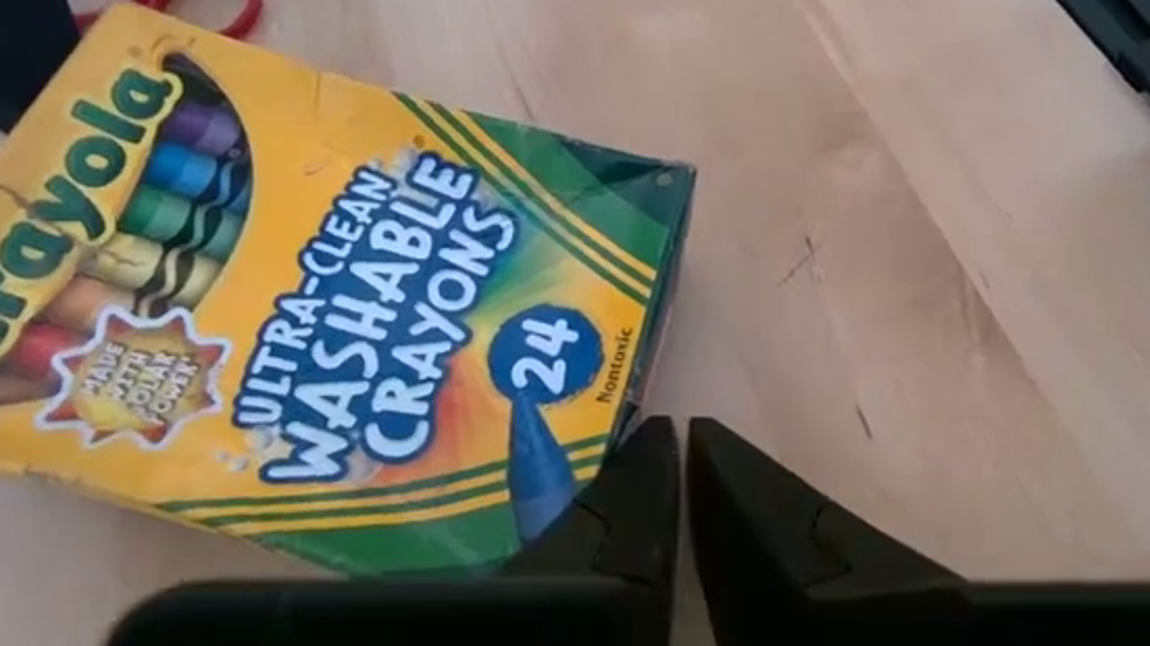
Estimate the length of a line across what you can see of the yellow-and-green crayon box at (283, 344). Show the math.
Physical span ≈ 6.7 cm
Edge pixels: (230, 531), (359, 83)
Apparent span = √((359 - 230)² + (531 - 83)²) = 466 px
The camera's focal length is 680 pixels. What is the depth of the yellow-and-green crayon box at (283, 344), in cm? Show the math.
Depth = focal length · physical span / apparent span = 680 · 6.7 / 466 = 9.8 cm
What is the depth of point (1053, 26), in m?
0.140
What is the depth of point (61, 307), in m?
0.089
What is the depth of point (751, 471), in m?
0.083
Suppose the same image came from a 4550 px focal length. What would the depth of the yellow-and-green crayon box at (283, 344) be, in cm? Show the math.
Depth = focal length · physical span / apparent span = 4550 · 6.7 / 466 = 65.4 cm
